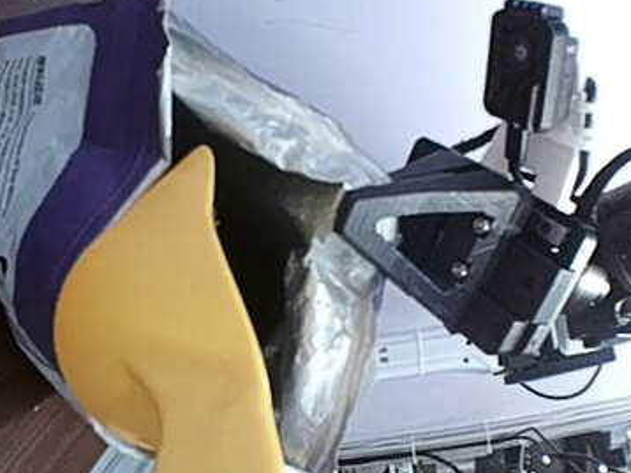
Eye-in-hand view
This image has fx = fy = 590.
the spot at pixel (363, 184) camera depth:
0.218 m.
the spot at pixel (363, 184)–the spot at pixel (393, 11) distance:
0.580 m.
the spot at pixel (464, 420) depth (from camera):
0.842 m.
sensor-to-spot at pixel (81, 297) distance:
0.124 m.
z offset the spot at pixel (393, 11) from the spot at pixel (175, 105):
0.532 m.
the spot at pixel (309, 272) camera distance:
0.236 m.
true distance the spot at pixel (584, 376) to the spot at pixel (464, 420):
0.190 m.
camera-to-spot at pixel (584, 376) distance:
0.790 m.
